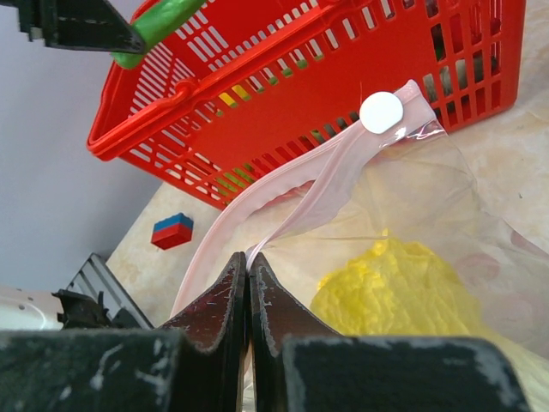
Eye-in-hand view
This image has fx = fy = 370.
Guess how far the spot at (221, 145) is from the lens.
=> 0.413 m
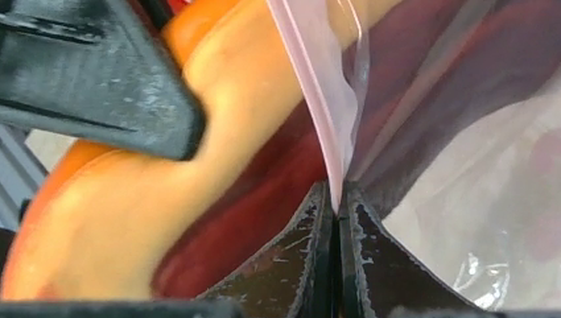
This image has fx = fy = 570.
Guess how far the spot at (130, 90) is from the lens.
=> 0.131 m
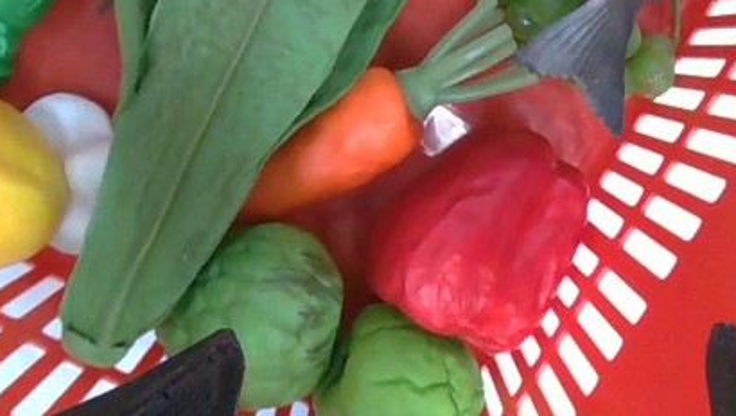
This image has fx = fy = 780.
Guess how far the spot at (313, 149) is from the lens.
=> 0.309 m
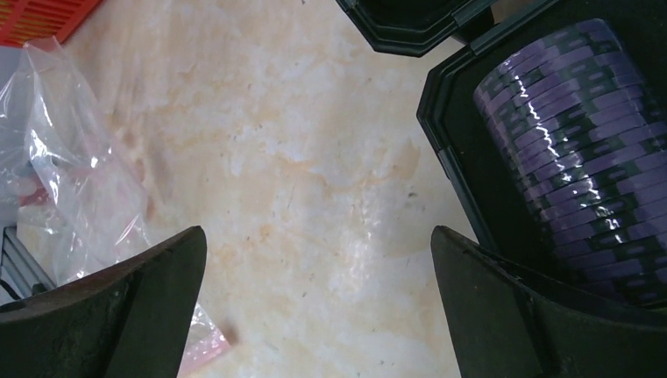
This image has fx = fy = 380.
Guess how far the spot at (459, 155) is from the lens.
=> 0.122 m
